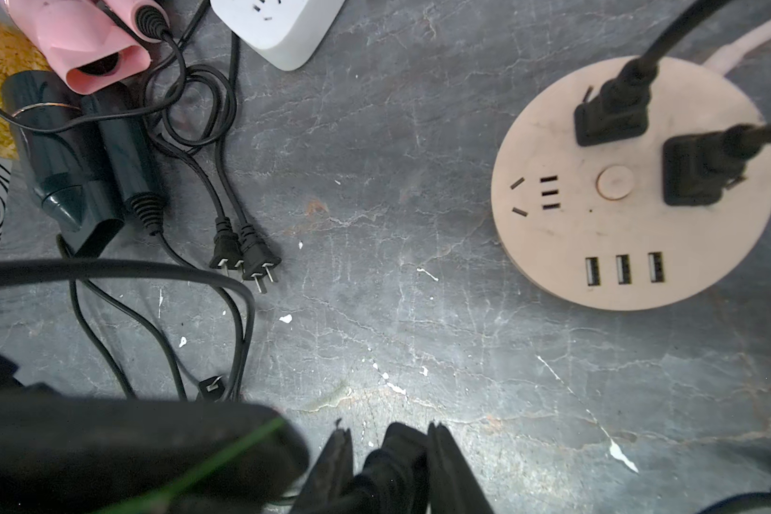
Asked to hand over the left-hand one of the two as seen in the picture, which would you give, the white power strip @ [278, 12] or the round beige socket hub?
the white power strip

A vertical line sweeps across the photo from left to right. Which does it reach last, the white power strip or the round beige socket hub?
the round beige socket hub

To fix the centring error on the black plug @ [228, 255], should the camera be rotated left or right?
left

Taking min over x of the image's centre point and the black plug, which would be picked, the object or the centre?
the object

